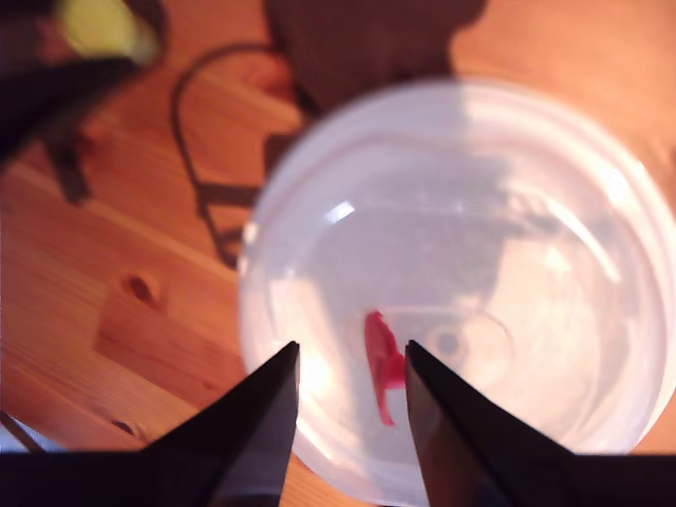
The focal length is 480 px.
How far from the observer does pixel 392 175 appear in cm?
21.8

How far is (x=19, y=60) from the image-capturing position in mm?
269

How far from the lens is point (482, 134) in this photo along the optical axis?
0.654 ft

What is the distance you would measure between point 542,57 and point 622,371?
140 millimetres

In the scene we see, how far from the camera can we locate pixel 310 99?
0.231 meters

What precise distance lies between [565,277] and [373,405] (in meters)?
0.113

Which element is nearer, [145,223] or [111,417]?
[145,223]

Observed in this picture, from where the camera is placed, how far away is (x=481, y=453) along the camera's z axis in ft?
0.256

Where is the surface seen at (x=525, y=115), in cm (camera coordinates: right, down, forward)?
(7.1, -5.4, 19.0)

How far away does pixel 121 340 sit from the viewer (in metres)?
0.298

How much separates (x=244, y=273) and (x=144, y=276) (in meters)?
0.076

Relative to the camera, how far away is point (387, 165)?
216 millimetres

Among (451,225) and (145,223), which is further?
(145,223)

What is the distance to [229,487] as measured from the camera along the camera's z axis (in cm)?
7.6

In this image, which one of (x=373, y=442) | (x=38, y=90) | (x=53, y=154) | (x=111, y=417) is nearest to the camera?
(x=38, y=90)

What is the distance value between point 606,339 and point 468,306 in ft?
0.197

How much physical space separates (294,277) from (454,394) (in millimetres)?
154

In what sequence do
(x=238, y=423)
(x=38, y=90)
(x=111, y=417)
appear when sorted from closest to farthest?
(x=238, y=423)
(x=38, y=90)
(x=111, y=417)

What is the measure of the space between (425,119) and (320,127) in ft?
0.150

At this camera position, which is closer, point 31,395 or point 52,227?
point 52,227

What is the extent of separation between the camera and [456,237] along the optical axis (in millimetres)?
220

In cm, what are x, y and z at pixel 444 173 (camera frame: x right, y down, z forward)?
(4.4, -3.5, 21.2)

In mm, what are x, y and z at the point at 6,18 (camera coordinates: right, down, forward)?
(-148, -103, 209)
